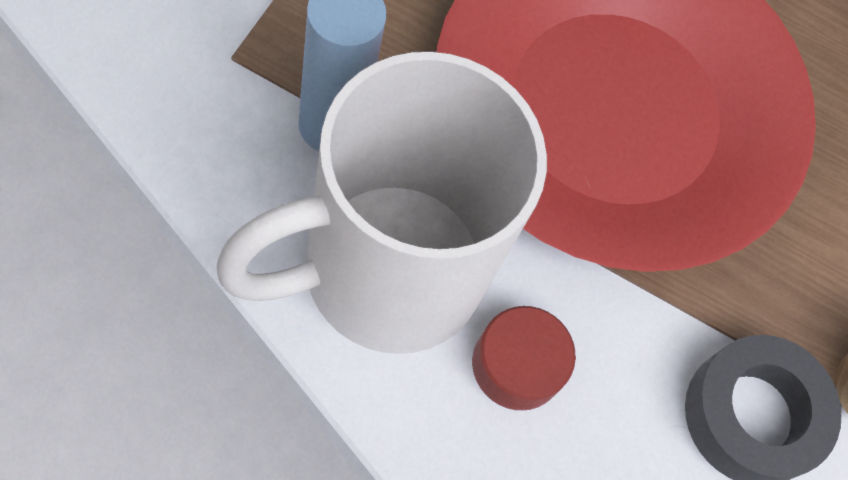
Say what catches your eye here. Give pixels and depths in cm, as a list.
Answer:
- cylinder [523, 358]: 43.0 cm
- plate [651, 120]: 49.2 cm

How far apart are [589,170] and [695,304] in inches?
2.79

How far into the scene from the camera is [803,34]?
525 millimetres

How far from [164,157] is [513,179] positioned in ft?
0.50

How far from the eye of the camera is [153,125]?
1.529ft

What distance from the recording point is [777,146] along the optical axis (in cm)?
48.3

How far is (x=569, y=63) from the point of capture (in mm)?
497

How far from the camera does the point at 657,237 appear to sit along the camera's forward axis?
18.16 inches

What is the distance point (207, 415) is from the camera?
1.28 m

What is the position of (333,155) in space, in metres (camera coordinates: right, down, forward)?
(-0.031, -0.029, 0.393)

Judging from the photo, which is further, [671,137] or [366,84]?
[671,137]

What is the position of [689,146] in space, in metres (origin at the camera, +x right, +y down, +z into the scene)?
(0.115, -0.040, 0.490)

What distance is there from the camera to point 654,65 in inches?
19.80

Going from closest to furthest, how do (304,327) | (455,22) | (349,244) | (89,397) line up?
(349,244), (304,327), (455,22), (89,397)

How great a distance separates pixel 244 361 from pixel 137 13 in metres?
0.86

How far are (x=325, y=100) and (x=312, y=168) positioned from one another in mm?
47

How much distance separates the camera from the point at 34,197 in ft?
4.42

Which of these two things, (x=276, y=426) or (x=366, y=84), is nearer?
(x=366, y=84)
